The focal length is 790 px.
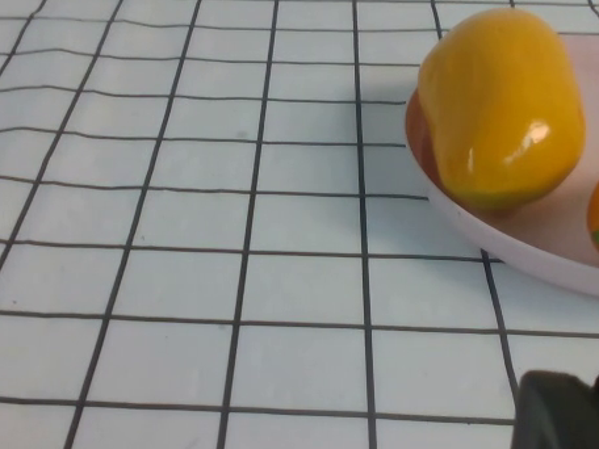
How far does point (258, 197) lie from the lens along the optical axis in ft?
1.104

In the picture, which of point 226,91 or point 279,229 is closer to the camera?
point 279,229

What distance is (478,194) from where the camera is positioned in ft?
0.969

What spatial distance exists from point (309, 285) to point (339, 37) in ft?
0.637

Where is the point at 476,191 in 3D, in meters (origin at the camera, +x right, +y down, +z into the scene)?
(0.065, -0.012, 0.295)

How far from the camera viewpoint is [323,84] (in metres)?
0.406

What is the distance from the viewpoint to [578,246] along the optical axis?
0.309 m

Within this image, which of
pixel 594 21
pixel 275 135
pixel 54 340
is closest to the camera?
pixel 54 340

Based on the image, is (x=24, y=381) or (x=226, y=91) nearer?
(x=24, y=381)

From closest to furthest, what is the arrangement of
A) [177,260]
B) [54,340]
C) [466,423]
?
[466,423] → [54,340] → [177,260]

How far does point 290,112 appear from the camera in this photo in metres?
0.387

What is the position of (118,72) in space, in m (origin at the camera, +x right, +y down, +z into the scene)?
(-0.094, -0.079, 0.416)

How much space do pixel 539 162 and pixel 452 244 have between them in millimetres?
46

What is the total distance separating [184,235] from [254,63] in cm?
13.9

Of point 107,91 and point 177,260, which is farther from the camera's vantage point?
point 107,91

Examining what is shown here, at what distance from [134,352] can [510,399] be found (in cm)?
12.6

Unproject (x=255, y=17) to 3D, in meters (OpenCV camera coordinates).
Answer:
(-0.025, -0.119, 0.462)

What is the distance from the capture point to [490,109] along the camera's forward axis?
29.6 centimetres

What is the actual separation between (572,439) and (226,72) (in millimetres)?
349

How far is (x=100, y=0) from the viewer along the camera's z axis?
48.0 cm

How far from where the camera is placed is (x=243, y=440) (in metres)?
0.244

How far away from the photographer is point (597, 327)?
0.921ft

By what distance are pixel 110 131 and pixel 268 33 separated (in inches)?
4.74
